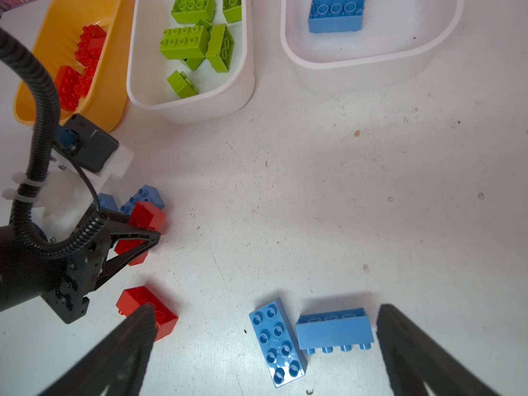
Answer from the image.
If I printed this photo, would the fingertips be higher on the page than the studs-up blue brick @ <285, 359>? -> Yes
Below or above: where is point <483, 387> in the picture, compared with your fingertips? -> Below
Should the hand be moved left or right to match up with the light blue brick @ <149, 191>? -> Left
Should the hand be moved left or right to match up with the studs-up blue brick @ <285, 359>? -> Right
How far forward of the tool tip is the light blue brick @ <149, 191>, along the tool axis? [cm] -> About 21.4 cm
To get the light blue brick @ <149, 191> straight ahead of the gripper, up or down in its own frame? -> Down
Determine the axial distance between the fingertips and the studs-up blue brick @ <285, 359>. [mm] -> About 67 mm
